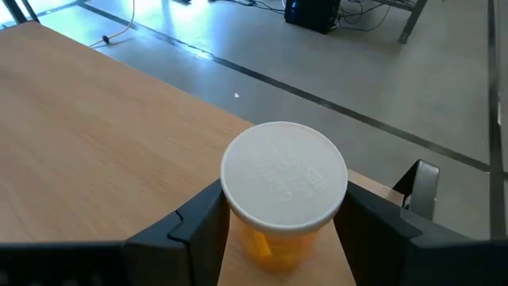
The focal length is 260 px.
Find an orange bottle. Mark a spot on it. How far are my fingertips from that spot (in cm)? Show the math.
Where the fingertips would meet: at (283, 187), depth ≈ 10.9 cm
Orange bottle: at (283, 191), depth ≈ 8.7 cm
Forward = object depth − fingertip depth = 8.7 − 10.9 = -2.2 cm
Right of the fingertips ≈ -0.2 cm
Down from the fingertips ≈ -0.3 cm
Straight-line distance = √(forward² + right² + down²) = √((-2.2)² + (-0.2)² + (-0.3)²) = 2.2 cm
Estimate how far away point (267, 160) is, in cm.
9.3
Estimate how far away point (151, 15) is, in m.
2.19
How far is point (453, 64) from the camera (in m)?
2.02
